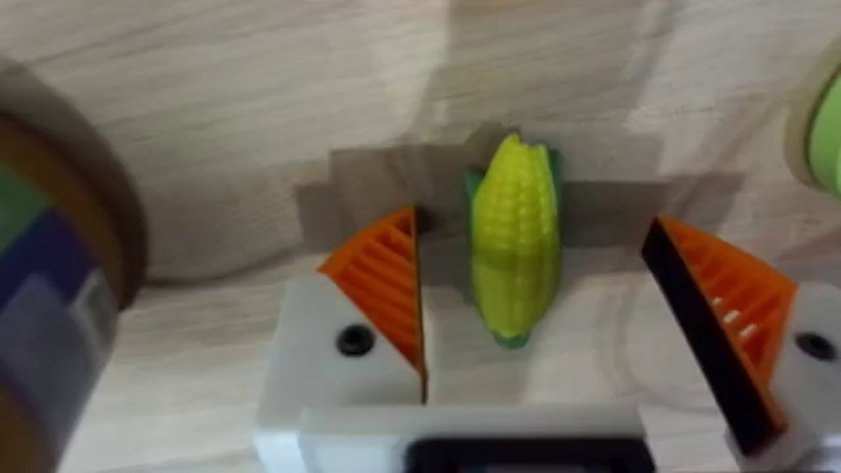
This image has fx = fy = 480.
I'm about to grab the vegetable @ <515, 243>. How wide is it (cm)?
3.4 centimeters
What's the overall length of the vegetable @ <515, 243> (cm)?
9.1 centimeters
